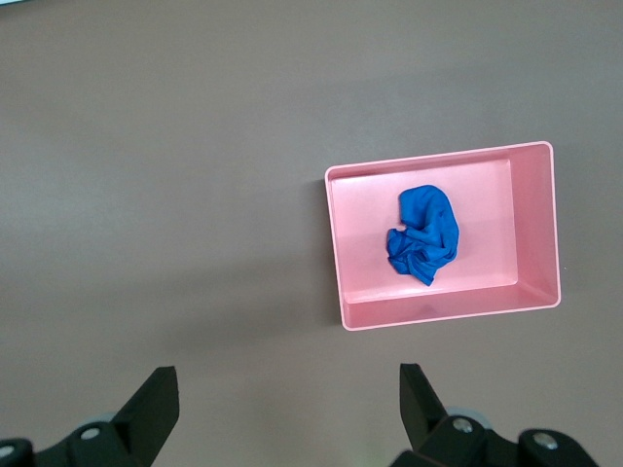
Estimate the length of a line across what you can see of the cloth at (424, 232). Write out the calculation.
Physical size ≈ 14.7 cm
Edges: (412, 274), (438, 189)
Size in pixels = √((438 − 412)² + (274 − 189)²) = 89 px
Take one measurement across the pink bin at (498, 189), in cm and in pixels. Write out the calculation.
Physical size ≈ 33.8 cm
Edges: (334, 249), (554, 223)
Size in pixels = √((554 − 334)² + (249 − 223)²) = 222 px
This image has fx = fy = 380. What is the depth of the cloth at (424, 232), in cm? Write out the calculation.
Distance from the camera = focal length × physical size ÷ size in pixels = 380 × 14.7 ÷ 89 = 62.8 cm
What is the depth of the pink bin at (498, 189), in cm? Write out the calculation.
Distance from the camera = focal length × physical size ÷ size in pixels = 380 × 33.8 ÷ 222 = 57.9 cm
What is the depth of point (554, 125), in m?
0.614
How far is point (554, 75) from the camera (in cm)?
60.5
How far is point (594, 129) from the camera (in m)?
0.613
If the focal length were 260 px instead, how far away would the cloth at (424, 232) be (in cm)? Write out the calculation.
Distance from the camera = focal length × physical size ÷ size in pixels = 260 × 14.7 ÷ 89 = 42.9 cm
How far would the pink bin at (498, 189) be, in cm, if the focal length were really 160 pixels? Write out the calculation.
Distance from the camera = focal length × physical size ÷ size in pixels = 160 × 33.8 ÷ 222 = 24.4 cm
